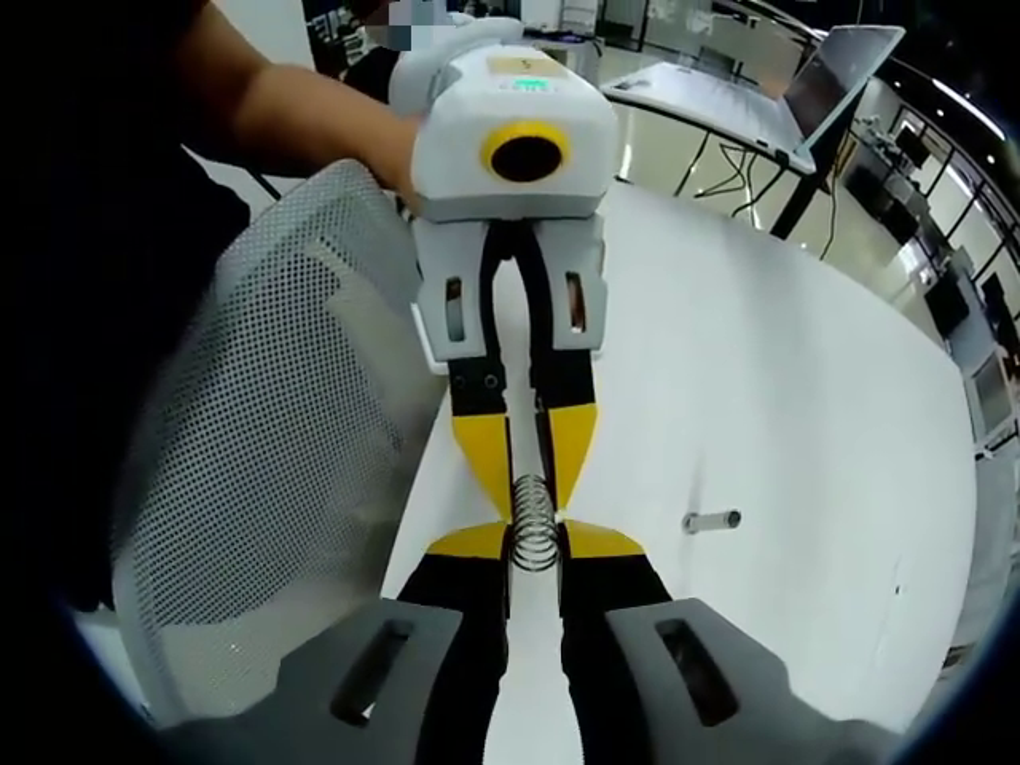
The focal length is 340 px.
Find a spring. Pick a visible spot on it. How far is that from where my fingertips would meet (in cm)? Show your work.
Where the fingertips would meet: at (533, 529), depth: about 12.5 cm
Spring: at (534, 517), depth: about 12.0 cm
Forward = object depth - fingertip depth = 12.0 - 12.5 = -0.5 cm
Right of the fingertips: about 0.0 cm
Down from the fingertips: about -0.8 cm
Straight-line distance = sqrt(forward^2 + right^2 + down^2) = sqrt((-0.5)^2 + 0.0^2 + (-0.8)^2) = 0.9 cm
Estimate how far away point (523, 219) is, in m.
0.135
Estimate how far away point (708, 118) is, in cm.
25.0
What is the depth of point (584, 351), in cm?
14.0
